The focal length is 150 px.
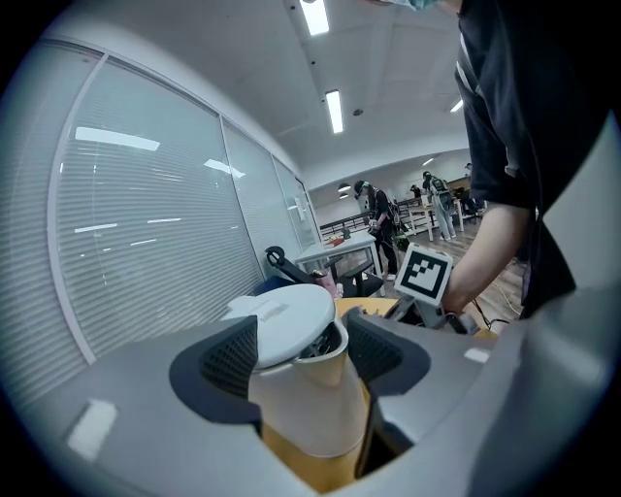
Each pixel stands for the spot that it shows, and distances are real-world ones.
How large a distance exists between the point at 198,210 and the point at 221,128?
94.3 centimetres

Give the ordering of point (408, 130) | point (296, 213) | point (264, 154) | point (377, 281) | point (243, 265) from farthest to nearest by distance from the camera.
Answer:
point (408, 130) → point (296, 213) → point (264, 154) → point (377, 281) → point (243, 265)

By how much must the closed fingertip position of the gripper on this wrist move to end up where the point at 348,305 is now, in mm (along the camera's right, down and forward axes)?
(148, 185, 437)

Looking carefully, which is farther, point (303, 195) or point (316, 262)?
point (303, 195)

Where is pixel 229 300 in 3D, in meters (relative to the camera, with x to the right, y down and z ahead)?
(-0.473, 0.325, 0.772)

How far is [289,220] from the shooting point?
7.042 feet

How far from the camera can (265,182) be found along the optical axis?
1.69 metres

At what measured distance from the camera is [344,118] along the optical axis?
2958mm

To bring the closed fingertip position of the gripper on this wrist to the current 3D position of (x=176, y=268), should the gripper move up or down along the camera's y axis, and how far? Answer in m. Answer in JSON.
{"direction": "down", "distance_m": 0.051}

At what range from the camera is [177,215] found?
57.8cm

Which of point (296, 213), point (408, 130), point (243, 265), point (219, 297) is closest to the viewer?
point (219, 297)

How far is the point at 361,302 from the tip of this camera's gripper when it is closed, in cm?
50.5

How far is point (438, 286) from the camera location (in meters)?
0.14

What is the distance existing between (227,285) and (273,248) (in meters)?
0.52

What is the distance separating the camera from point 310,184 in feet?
13.87

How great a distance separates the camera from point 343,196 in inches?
180.06

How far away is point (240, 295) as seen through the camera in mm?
861

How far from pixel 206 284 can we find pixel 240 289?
25.2 cm

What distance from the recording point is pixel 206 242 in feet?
2.38

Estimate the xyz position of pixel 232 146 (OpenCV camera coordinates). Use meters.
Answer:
(-0.742, -0.958, 1.152)

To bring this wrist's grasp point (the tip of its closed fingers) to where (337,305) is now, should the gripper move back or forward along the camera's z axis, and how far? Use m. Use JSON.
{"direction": "forward", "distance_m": 0.466}

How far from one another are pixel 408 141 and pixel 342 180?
7.532ft

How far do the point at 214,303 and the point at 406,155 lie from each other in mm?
5087

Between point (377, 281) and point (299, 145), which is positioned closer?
point (377, 281)

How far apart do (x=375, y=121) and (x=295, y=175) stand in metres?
2.80

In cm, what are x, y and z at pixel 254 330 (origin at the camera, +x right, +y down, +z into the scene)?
(-3.5, 5.5, 8.3)

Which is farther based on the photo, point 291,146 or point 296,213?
point 291,146
